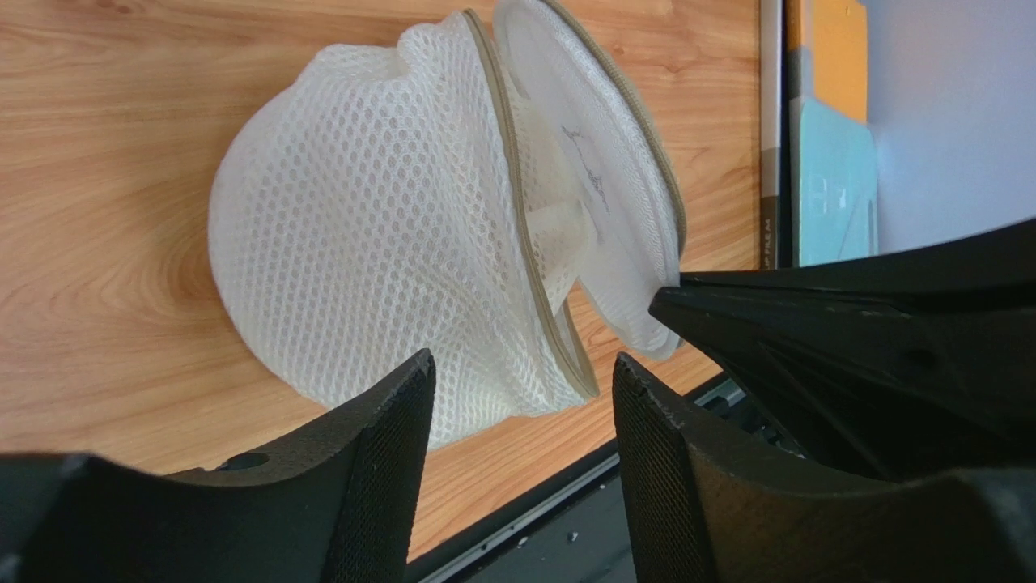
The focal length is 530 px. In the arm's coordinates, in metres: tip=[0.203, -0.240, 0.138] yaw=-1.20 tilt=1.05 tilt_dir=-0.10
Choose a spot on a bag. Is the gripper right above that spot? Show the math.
Bag: at (443, 180)
Spot straight below the gripper: (434, 348)
Offset right in the image ≈ -0.005 m
Offset up in the image ≈ 0.058 m
Image right, in the arm's axes = (cos(yaw), sin(yaw)) = (cos(-1.20), sin(-1.20)) = (0.362, -0.932)
Image up, in the arm's axes = (-sin(yaw), cos(yaw)) = (0.932, 0.362)
Move = offset right × image right + offset up × image up = -0.005 × (0.362, -0.932) + 0.058 × (0.932, 0.362) = (0.052, 0.026) m
New position = tip + move = (0.203, -0.240) + (0.052, 0.026) = (0.255, -0.214) m
Length of the move = √(0.052² + 0.026²) = 0.058 m
Lined up (within 0.02 m)? 0.058 ≥ 0.02, so no
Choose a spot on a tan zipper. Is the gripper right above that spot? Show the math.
Tan zipper: at (580, 377)
Spot straight below the gripper: (434, 348)
Offset right in the image ≈ 0.043 m
Offset up in the image ≈ -0.010 m
Image right, in the arm's axes = (cos(yaw), sin(yaw)) = (cos(-1.20), sin(-1.20)) = (0.362, -0.932)
Image up, in the arm's axes = (-sin(yaw), cos(yaw)) = (0.932, 0.362)
Move = offset right × image right + offset up × image up = 0.043 × (0.362, -0.932) + (-0.010) × (0.932, 0.362) = (0.006, -0.044) m
New position = tip + move = (0.203, -0.240) + (0.006, -0.044) = (0.209, -0.284) m
Length of the move = √(0.006² + (-0.044)²) = 0.044 m
Lined up (within 0.02 m)? 0.044 ≥ 0.02, so no
